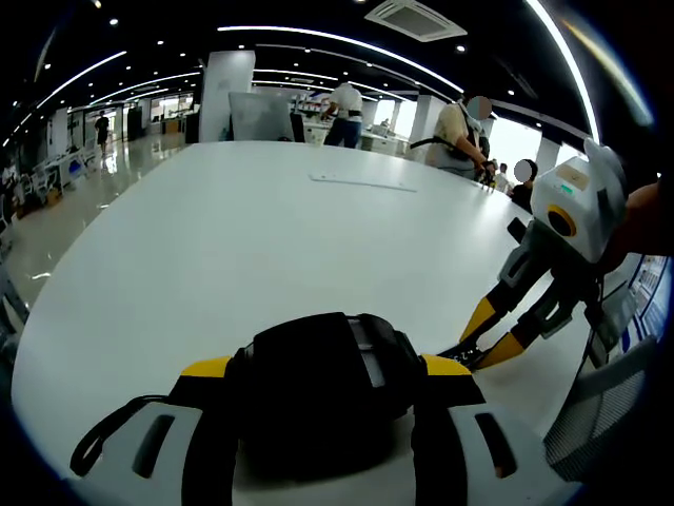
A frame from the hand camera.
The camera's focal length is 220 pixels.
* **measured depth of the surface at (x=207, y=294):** 181 mm
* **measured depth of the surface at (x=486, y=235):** 454 mm
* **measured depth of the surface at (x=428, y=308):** 221 mm
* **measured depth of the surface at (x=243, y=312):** 176 mm
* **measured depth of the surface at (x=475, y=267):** 314 mm
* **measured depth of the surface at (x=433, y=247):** 336 mm
